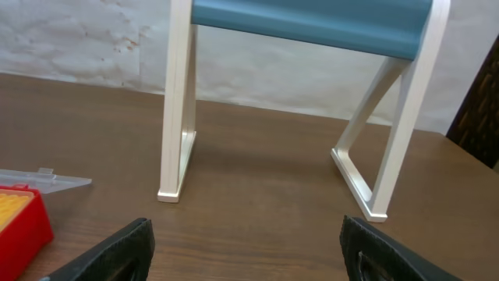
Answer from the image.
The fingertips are 17.3 centimetres off the table.
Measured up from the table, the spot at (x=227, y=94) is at 1.9 centimetres.
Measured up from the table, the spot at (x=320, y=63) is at 12.6 centimetres.
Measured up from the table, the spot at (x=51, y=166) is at 0.0 centimetres.
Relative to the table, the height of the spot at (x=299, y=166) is 0.0 centimetres.
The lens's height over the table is 25.3 centimetres.
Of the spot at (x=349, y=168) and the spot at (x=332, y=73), the spot at (x=349, y=168) is lower.
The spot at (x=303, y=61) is 12.4 centimetres above the table.
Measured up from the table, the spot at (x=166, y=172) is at 3.9 centimetres.
